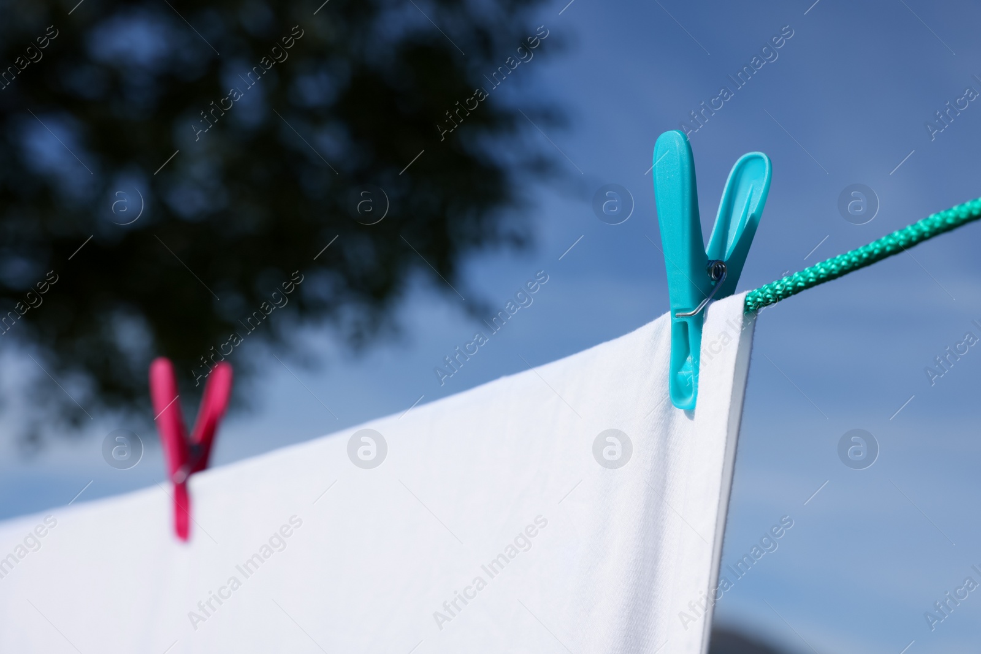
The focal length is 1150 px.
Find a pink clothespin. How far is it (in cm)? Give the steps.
Position in the image: (178, 436)
Edges: (170, 361), (181, 539)
Size in the image = sqrt((181 - 170)^2 + (539 - 361)^2) = 178 px
Real size ≈ 7.6 cm
Distance = focal length * real size / size in the image = 1150 * 7.6 / 178 = 49.1 cm
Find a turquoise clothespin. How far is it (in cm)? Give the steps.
Position in the image: (693, 253)
Edges: (683, 408), (687, 137)
Size in the image = sqrt((687 - 683)^2 + (408 - 137)^2) = 271 px
Real size ≈ 6.9 cm
Distance = focal length * real size / size in the image = 1150 * 6.9 / 271 = 29.3 cm
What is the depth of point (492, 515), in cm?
32.8
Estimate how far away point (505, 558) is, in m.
0.318
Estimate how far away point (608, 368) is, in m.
0.308
